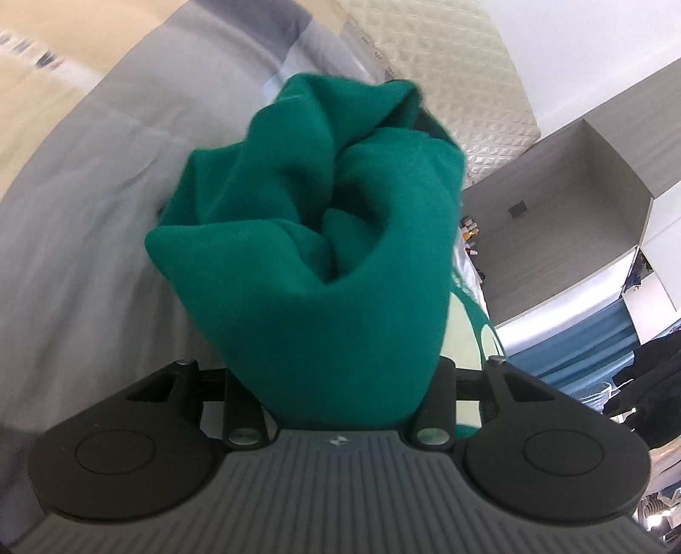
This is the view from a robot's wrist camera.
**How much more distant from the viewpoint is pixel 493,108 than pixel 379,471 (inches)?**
Estimated 30.1 in.

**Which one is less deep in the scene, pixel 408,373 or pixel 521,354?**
Going with pixel 408,373.

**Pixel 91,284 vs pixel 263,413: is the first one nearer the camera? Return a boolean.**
false

